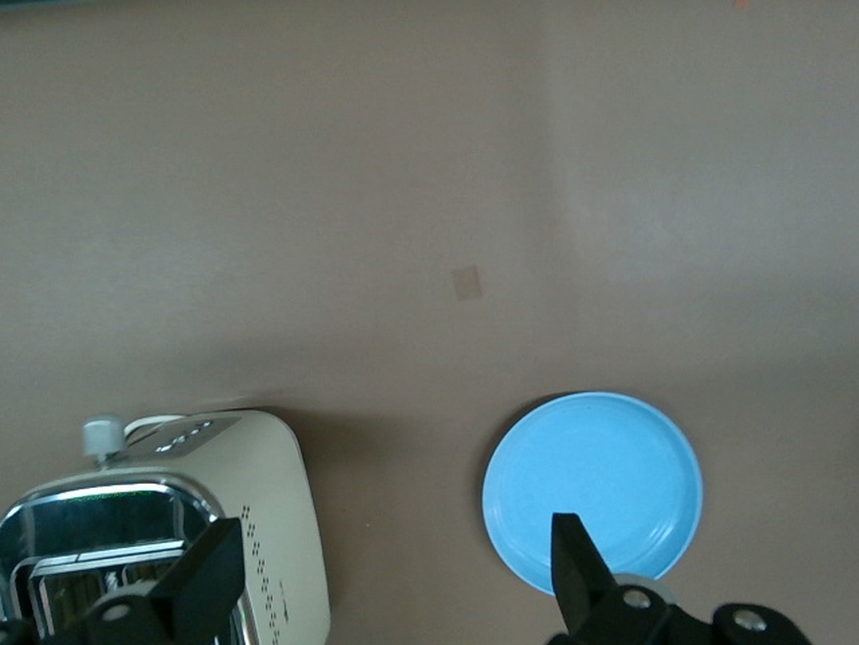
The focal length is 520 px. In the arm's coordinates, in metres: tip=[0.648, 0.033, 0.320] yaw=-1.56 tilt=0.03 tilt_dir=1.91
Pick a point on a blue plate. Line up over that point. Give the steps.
Blue plate: at (597, 456)
Going straight down, the gripper lands at: (433, 361)
Gap right in the image ≈ 0.151 m
Gap up in the image ≈ -0.091 m
Image right, in the arm's axes = (cos(yaw), sin(yaw)) = (cos(-1.56), sin(-1.56)) = (0.011, -1.000)
Image up, in the arm's axes = (-sin(yaw), cos(yaw)) = (1.000, 0.011)
Move = gap right × image right + gap up × image up = 0.151 × (0.011, -1.000) + (-0.091) × (1.000, 0.011) = (-0.089, -0.152) m
Target = tip + move = (0.648, 0.033) + (-0.089, -0.152) = (0.559, -0.119) m
Length of the move = √((-0.089)² + (-0.152)²) = 0.176 m
Lined up to begin with (within 0.02 m)? 0.176 ≥ 0.02, so no
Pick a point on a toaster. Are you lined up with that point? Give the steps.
Toaster: at (99, 531)
Going straight down, the gripper lands at: (433, 361)
Gap right in the image ≈ -0.199 m
Gap up in the image ≈ -0.073 m
Image right, in the arm's axes = (cos(yaw), sin(yaw)) = (cos(-1.56), sin(-1.56)) = (0.011, -1.000)
Image up, in the arm's axes = (-sin(yaw), cos(yaw)) = (1.000, 0.011)
Move = gap right × image right + gap up × image up = -0.199 × (0.011, -1.000) + (-0.073) × (1.000, 0.011) = (-0.075, 0.198) m
Target = tip + move = (0.648, 0.033) + (-0.075, 0.198) = (0.573, 0.231) m
Length of the move = √((-0.075)² + 0.198²) = 0.212 m
Lined up (within 0.02 m)? 0.212 ≥ 0.02, so no
